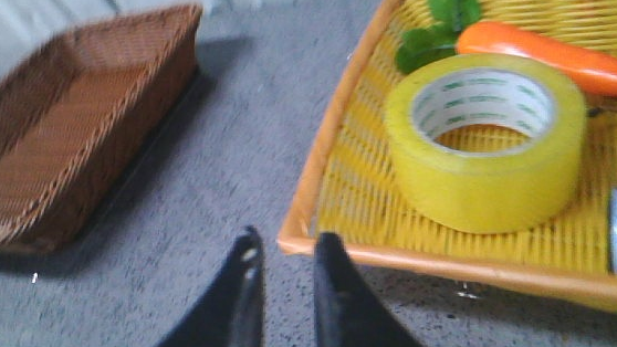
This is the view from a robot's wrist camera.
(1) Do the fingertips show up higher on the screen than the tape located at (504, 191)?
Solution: No.
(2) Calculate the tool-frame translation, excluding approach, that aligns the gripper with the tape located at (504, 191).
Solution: Right by 120 millimetres; down by 62 millimetres.
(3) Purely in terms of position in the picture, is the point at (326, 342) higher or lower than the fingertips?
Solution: Lower.
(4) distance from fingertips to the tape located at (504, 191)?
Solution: 205 millimetres.
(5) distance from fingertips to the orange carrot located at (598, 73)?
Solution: 304 millimetres.
